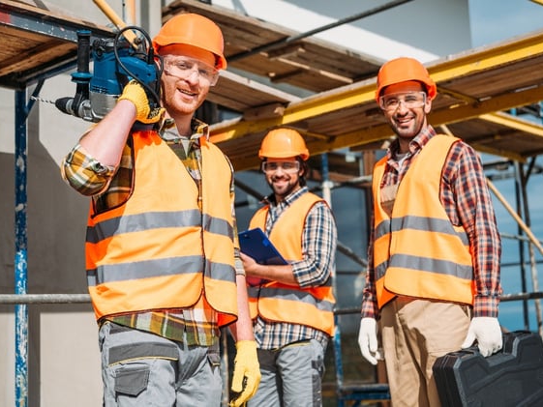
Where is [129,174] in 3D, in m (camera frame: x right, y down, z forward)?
(-0.47, -0.10, 2.62)

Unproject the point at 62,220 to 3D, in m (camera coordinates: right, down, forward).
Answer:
(-1.41, 0.12, 5.35)

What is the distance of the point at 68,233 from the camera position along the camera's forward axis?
537 cm

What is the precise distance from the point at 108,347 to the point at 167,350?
186 mm

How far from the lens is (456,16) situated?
10.7 meters

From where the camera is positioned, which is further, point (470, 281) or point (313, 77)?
point (313, 77)

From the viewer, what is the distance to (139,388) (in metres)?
2.41

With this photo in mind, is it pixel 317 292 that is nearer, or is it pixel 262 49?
pixel 317 292

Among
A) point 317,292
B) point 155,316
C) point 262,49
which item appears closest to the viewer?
point 155,316

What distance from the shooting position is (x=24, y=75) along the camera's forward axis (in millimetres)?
4834

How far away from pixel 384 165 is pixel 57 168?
240 cm

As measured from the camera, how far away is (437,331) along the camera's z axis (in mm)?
3521

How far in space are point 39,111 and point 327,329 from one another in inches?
94.1

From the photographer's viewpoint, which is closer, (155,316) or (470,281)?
(155,316)

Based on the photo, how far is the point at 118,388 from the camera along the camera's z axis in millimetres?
2433

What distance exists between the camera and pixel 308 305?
4.69 meters

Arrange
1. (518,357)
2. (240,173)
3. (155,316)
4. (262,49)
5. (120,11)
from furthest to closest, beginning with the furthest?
1. (240,173)
2. (262,49)
3. (120,11)
4. (518,357)
5. (155,316)

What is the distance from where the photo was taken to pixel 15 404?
15.1 feet

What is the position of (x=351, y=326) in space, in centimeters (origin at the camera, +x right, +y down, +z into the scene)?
(94, 144, 936)

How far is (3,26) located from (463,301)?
8.44 ft

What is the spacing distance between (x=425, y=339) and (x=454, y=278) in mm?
300

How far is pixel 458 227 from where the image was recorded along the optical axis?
3.63 metres

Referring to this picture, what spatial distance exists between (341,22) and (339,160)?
3.33m
